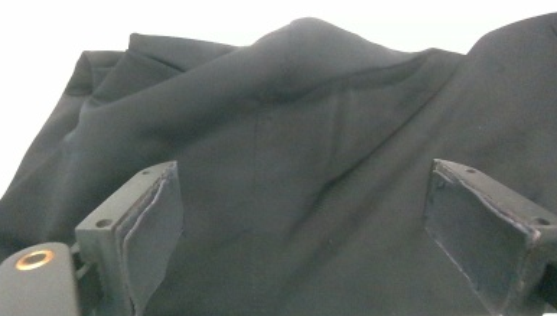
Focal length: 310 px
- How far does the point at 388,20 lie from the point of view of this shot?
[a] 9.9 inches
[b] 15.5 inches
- a
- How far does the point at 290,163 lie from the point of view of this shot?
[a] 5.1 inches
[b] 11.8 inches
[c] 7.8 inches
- c
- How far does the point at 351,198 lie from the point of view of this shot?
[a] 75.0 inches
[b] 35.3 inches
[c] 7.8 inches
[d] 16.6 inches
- c
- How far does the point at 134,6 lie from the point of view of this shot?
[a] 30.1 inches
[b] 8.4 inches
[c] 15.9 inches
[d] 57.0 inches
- b
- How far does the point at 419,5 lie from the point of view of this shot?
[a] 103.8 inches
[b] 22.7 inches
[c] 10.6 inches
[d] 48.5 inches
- c
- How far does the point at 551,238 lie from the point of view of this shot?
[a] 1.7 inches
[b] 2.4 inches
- b
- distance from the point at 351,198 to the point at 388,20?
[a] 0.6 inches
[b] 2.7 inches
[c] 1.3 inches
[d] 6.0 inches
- d
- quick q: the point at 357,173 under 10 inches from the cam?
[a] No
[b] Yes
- b
